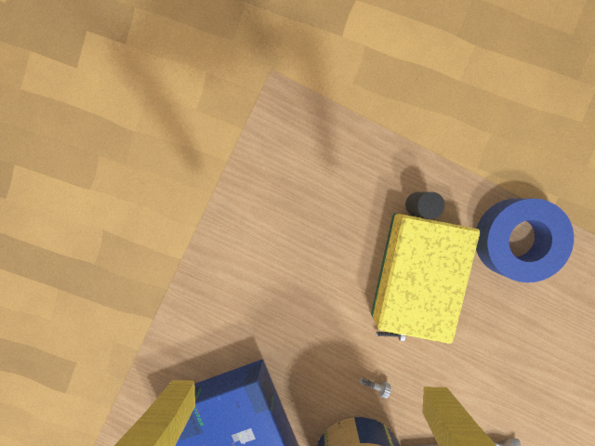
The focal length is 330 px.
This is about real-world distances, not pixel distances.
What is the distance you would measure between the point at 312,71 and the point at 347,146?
64 millimetres

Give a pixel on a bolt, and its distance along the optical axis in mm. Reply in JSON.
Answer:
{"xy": [391, 334], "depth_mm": 266}

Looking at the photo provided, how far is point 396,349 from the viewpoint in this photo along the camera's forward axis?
0.899ft

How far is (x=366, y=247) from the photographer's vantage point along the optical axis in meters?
0.266

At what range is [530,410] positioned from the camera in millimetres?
277

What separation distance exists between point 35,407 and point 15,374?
34 mm

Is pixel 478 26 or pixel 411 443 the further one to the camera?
pixel 411 443

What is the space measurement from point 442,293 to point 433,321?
2.3cm

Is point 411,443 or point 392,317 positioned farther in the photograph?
point 411,443

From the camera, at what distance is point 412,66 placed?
0.830 ft

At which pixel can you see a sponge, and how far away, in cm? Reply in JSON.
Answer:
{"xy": [424, 277], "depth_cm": 23.8}

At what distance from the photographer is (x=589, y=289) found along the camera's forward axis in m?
0.266

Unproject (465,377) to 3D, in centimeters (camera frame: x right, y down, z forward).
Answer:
(14.2, 13.1, 27.5)

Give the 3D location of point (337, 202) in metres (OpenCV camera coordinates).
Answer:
(0.033, -0.017, 0.263)

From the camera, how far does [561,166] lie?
0.258m

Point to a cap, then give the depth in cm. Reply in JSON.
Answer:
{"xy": [425, 204], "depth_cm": 23.3}

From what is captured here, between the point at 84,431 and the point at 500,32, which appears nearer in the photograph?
the point at 500,32

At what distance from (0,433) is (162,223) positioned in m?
0.242

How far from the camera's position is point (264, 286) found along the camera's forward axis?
0.890 ft

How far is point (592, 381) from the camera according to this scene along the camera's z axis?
273mm
